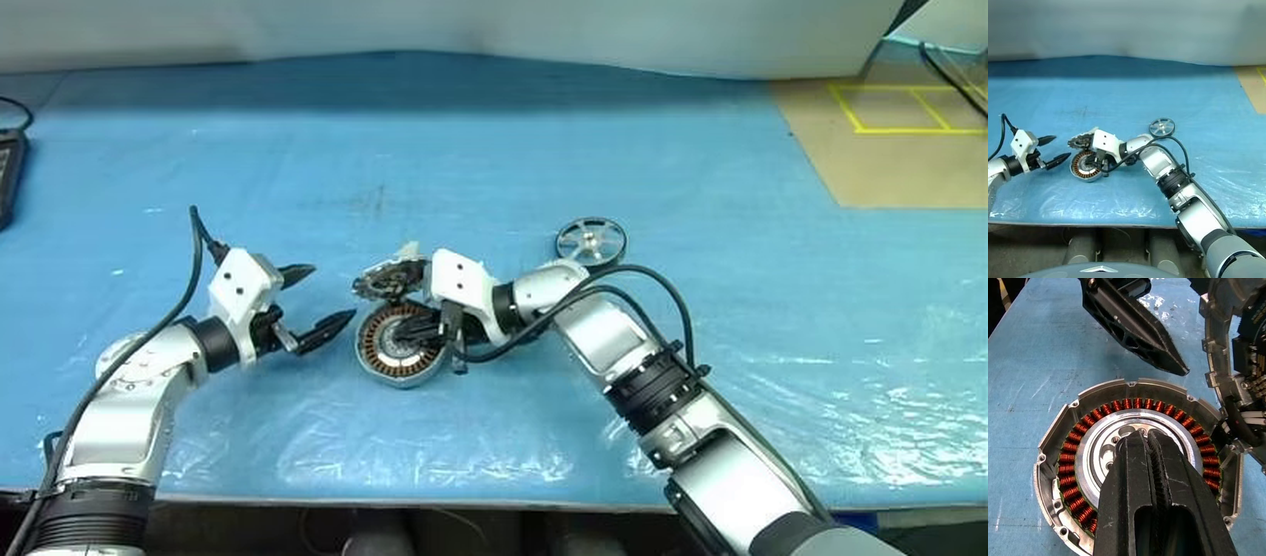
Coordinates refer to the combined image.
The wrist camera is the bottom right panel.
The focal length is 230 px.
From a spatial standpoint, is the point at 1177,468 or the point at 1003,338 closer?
the point at 1177,468

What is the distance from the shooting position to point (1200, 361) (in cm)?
20.4

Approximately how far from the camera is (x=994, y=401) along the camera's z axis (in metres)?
0.176

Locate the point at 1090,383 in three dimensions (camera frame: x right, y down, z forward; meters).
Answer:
(-0.030, -0.028, 0.189)

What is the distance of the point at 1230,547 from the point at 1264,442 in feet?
0.183

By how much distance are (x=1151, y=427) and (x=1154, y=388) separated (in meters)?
0.026

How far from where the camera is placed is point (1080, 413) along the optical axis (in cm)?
13.0

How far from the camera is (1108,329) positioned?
0.510 ft

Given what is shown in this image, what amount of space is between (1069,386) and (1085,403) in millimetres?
64

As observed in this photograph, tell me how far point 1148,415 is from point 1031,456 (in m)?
0.083

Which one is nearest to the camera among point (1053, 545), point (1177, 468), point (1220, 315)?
point (1177, 468)

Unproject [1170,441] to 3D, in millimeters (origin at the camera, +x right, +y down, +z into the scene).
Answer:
(16, 9, 87)

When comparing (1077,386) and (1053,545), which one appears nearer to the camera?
(1053,545)

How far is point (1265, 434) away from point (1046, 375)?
0.549ft

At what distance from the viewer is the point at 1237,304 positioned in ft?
0.286

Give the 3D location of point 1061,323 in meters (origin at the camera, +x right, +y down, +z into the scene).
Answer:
(-0.070, -0.099, 0.240)

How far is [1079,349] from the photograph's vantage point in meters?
0.215

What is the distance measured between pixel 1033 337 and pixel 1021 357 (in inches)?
1.16

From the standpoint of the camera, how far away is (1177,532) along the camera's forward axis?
0.061 meters

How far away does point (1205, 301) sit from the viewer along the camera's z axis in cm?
10.0

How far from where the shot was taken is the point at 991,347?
21.7cm

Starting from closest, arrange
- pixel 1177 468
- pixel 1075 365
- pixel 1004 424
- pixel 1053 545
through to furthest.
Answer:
pixel 1177 468, pixel 1053 545, pixel 1004 424, pixel 1075 365

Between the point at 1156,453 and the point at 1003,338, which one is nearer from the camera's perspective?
the point at 1156,453
